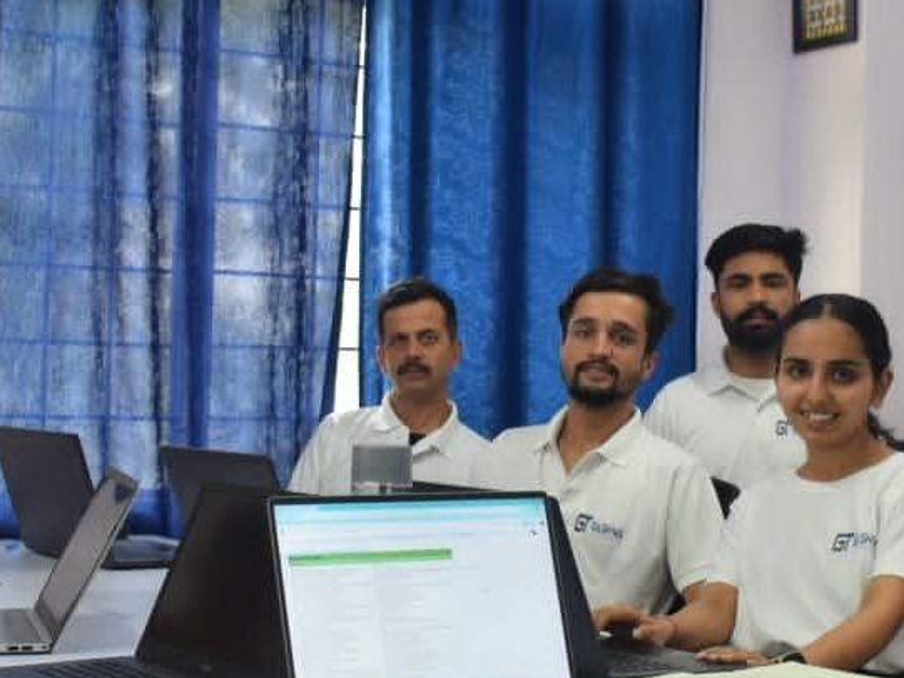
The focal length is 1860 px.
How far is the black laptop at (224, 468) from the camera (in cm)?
355.3
